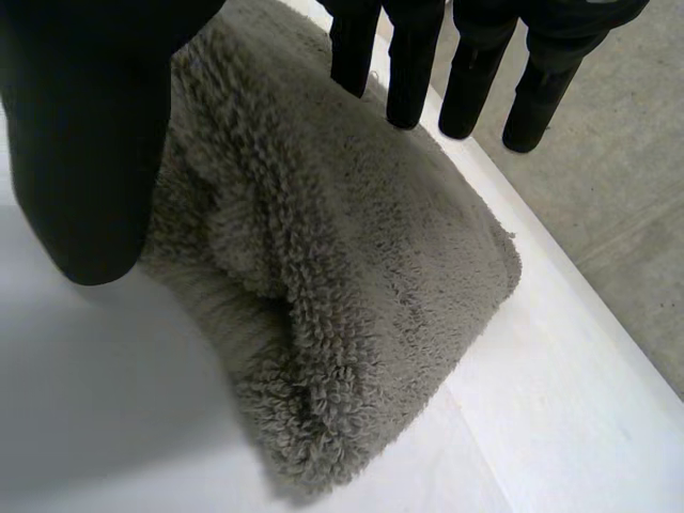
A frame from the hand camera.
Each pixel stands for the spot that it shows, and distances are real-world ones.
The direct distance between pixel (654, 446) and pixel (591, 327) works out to 5 inches.
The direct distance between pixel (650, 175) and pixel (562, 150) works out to 5 inches.
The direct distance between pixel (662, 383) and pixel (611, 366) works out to 8 inches.
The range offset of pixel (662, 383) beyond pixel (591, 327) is 4 inches.
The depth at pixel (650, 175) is 23 inches.
